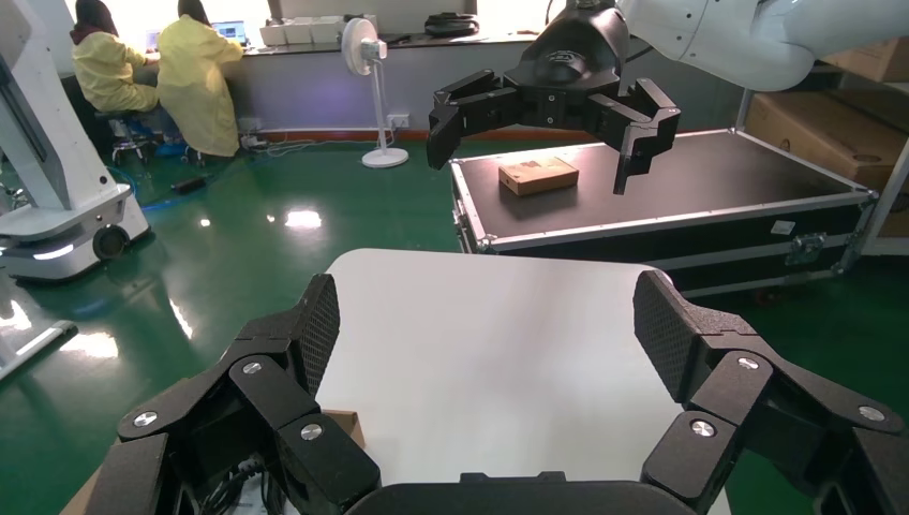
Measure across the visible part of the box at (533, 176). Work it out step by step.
Physical size ~ 27.5 cm
Edge pixels: (501, 182), (576, 170)
Size in the image = sqrt((576 - 501)**2 + (182 - 170)**2) = 76 px
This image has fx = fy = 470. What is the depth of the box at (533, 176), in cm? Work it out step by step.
Depth = focal length * physical size / size in the image = 470 * 27.5 / 76 = 170.1 cm
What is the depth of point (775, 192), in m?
1.635
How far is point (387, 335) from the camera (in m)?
0.673
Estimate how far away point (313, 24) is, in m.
3.437
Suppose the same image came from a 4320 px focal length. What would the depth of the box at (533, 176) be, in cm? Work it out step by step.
Depth = focal length * physical size / size in the image = 4320 * 27.5 / 76 = 1563.2 cm
